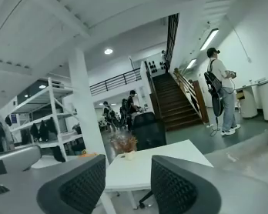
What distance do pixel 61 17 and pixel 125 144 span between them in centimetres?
180.4

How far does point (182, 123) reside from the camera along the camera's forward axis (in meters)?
3.427

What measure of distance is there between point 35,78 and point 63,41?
1396 millimetres

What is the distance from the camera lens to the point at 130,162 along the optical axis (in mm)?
1022

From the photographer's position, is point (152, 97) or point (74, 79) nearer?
point (74, 79)

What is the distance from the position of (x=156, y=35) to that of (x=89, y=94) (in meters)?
6.264

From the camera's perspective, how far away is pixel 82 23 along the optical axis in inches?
61.62

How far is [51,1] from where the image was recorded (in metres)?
0.910

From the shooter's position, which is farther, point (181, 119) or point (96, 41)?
point (181, 119)

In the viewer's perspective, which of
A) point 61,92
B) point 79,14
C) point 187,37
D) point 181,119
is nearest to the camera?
point 79,14

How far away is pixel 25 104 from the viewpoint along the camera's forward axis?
1688 mm

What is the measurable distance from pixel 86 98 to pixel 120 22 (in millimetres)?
1433

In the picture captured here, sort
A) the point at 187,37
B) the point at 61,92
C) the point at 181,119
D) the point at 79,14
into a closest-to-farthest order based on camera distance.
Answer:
the point at 79,14
the point at 61,92
the point at 187,37
the point at 181,119

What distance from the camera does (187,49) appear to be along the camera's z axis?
12.453 ft

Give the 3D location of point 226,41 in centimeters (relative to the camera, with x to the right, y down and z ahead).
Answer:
(268.1, -184.0, 257.9)

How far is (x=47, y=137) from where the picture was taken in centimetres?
147.1

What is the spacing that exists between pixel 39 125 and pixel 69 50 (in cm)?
147.4

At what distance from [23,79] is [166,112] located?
4.467 metres

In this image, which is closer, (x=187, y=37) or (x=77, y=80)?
(x=77, y=80)

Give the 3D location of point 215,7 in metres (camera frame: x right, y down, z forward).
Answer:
(1.832, -2.152, 1.766)

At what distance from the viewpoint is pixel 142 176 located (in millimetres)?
759

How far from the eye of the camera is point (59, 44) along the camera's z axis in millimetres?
1920

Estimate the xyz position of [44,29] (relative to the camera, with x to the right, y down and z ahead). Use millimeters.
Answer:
(-1488, -1282, 1407)
